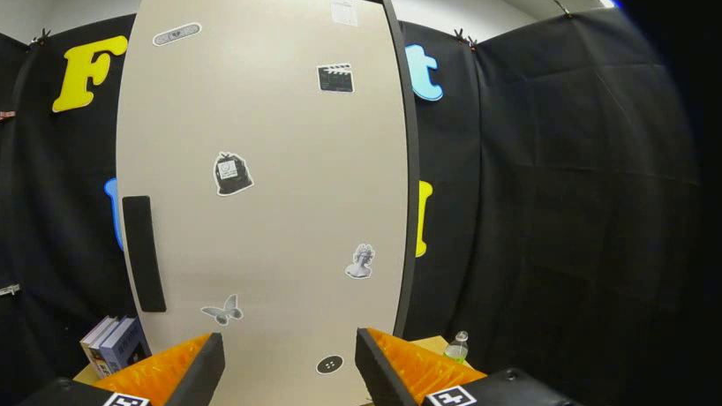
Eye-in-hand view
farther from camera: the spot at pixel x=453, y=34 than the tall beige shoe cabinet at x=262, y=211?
Yes
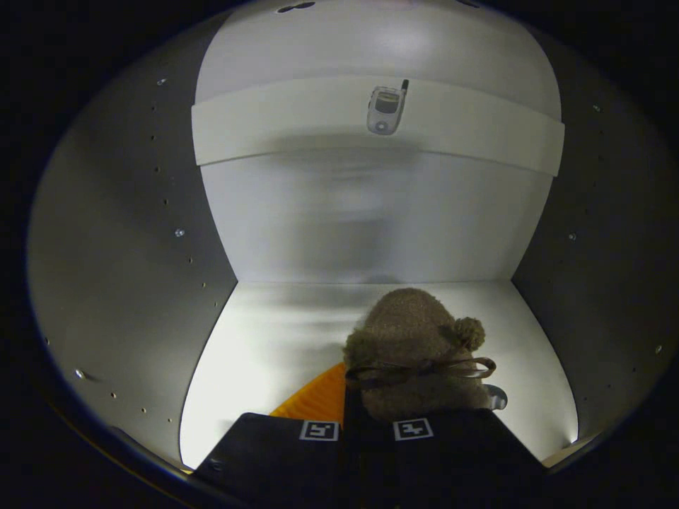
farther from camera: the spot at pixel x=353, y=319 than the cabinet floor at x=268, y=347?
Yes
